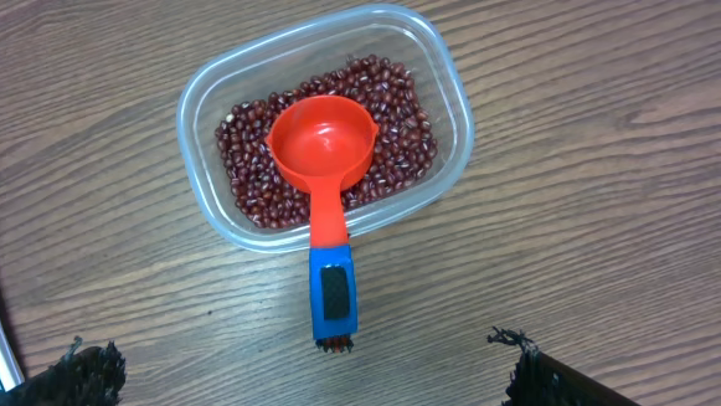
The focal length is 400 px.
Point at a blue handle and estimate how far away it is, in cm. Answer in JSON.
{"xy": [333, 286], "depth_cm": 19.9}
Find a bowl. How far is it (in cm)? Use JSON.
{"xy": [386, 30], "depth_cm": 23.4}
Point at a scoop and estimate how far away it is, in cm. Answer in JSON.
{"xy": [322, 135], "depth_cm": 26.7}
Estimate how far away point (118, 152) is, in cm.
30.0
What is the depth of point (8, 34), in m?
0.305
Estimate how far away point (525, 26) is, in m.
0.298
